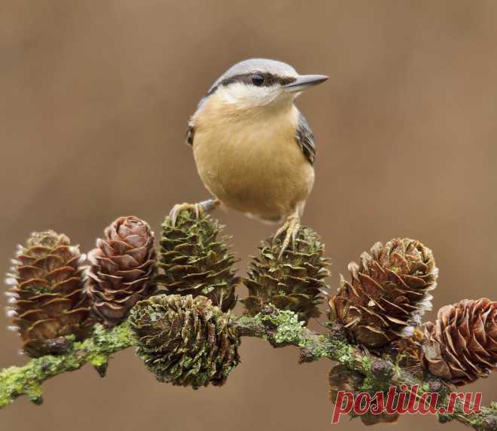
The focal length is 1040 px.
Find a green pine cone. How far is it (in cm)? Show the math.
Location: (185, 340)
Edges: (132, 310), (234, 367)
Size in the image = sqrt((234 - 132)**2 + (367 - 310)**2) = 117 px
Actual size ~ 3.3 cm
Depth = focal length * actual size / size in the image = 1040 * 3.3 / 117 = 29.3 cm
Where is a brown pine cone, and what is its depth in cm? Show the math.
Location: (47, 294)
Edges: (47, 230), (49, 353)
Size in the image = sqrt((49 - 47)**2 + (353 - 230)**2) = 123 px
Actual size ~ 3.6 cm
Depth = focal length * actual size / size in the image = 1040 * 3.6 / 123 = 30.4 cm
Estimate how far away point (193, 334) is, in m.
0.295
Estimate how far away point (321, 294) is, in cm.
32.3
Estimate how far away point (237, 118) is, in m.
0.452
